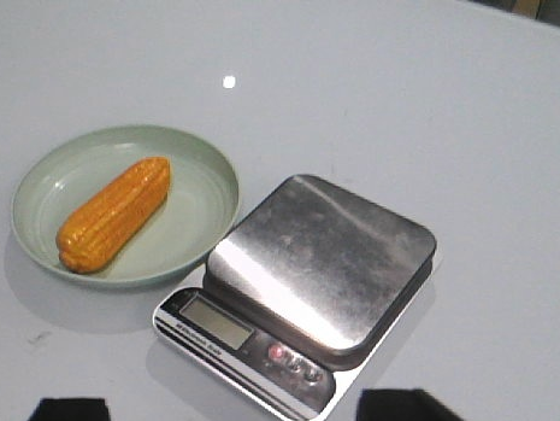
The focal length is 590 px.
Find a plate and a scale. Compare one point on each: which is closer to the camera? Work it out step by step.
Plate: at (200, 210), depth ≈ 52.8 cm
Scale: at (293, 300), depth ≈ 41.9 cm
Depths: 41.9 < 52.8
Closer to the camera: scale
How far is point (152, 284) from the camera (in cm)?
48.1
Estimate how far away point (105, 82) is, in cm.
68.3
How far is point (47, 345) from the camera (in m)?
0.45
